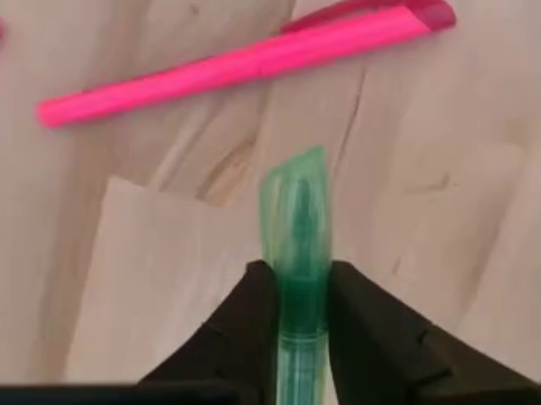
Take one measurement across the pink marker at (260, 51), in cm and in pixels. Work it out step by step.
True size ≈ 13.2 cm
Opposite edges: (39, 112), (443, 1)
Size in the image = √((443 - 39)² + (112 - 1)²) = 419 px
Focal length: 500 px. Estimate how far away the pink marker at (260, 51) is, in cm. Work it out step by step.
Distance from the camera = focal length × true size / size in the image = 500 × 13.2 / 419 = 15.8 cm
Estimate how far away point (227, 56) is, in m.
0.157
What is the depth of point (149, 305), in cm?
18.2
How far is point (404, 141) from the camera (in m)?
0.169
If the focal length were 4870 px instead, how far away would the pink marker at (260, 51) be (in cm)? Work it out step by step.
Distance from the camera = focal length × true size / size in the image = 4870 × 13.2 / 419 = 153.4 cm
